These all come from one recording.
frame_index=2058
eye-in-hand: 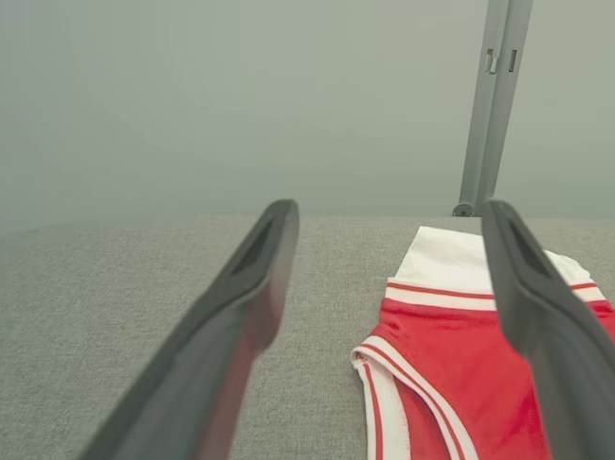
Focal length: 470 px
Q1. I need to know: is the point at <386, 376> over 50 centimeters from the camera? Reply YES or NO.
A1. NO

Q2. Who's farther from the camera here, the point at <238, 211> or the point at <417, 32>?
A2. the point at <238, 211>

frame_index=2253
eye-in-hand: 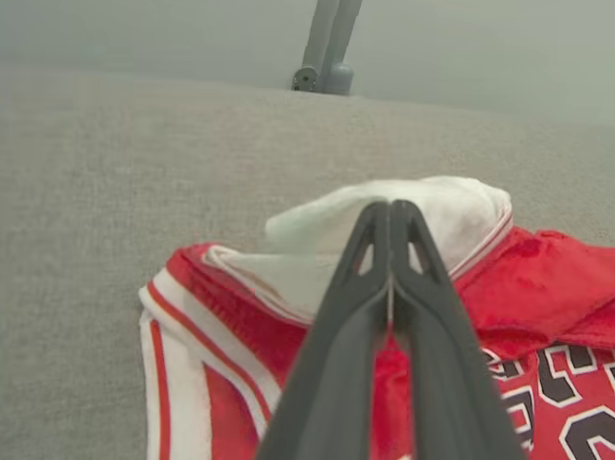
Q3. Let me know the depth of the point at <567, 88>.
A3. roughly 84.1 centimeters

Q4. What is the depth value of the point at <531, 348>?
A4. roughly 22.9 centimeters

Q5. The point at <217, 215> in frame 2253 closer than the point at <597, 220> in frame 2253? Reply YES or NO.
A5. YES

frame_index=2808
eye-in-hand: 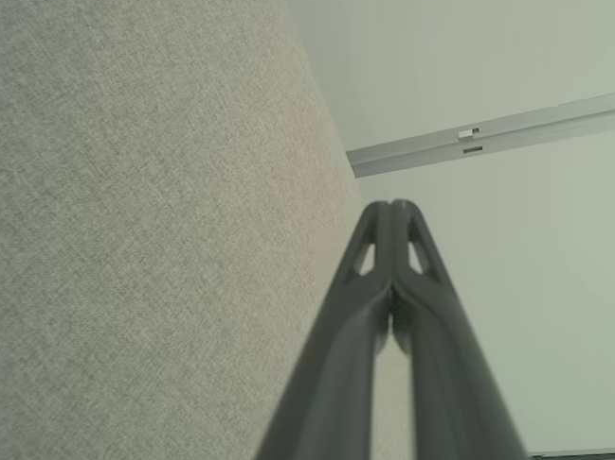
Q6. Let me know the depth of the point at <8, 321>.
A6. roughly 17.2 centimeters

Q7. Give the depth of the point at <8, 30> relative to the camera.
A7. roughly 18.0 centimeters

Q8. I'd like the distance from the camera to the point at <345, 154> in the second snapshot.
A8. roughly 33.4 centimeters

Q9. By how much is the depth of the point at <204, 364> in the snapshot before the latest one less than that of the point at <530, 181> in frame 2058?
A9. 57.1 centimeters

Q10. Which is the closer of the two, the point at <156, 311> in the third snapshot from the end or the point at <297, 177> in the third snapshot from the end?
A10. the point at <156, 311> in the third snapshot from the end

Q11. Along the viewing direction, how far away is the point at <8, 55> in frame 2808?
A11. roughly 17.9 centimeters

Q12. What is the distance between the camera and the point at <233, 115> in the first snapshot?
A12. roughly 73.4 centimeters

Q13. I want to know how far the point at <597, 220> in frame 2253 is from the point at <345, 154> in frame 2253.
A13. roughly 21.8 centimeters

